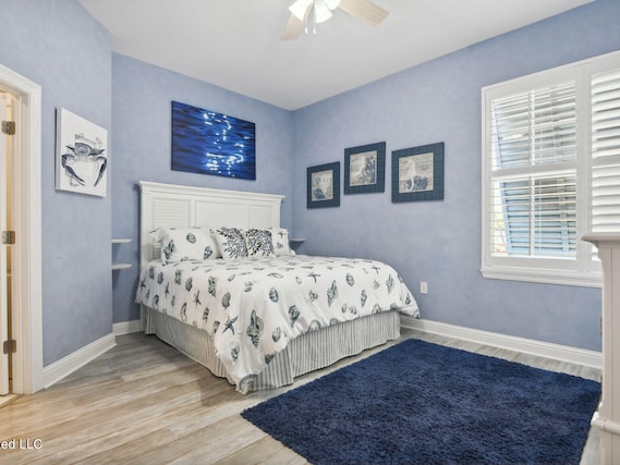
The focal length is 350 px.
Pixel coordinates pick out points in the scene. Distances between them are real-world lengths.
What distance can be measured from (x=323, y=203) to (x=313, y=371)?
2.48 meters

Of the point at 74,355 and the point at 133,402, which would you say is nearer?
the point at 133,402

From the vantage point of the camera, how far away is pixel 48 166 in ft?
7.46

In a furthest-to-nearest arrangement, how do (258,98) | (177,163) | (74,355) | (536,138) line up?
(258,98) > (177,163) > (536,138) > (74,355)

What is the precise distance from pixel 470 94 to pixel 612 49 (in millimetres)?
987

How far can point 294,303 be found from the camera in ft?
7.82

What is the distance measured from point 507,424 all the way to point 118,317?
327cm

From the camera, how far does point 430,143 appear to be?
360cm

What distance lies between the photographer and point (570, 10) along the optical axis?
9.22 ft

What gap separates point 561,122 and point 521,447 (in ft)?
7.89

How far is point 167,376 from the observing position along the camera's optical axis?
2.42 m

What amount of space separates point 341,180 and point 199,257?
78.6 inches

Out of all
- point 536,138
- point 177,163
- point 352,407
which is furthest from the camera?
point 177,163

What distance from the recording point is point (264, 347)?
2.16m

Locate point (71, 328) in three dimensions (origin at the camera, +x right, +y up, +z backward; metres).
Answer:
(-1.73, -0.70, -2.48)

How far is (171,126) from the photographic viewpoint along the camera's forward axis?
3793 mm

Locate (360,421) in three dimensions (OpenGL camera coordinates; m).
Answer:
(0.26, -1.00, -1.86)

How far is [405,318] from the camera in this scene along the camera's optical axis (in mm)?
3758

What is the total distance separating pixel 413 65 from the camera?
3.71 meters

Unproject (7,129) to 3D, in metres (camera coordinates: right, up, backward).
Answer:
(-1.88, 0.64, -2.09)

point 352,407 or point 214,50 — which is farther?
point 214,50

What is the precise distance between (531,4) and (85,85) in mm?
3466

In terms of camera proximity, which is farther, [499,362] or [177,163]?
[177,163]
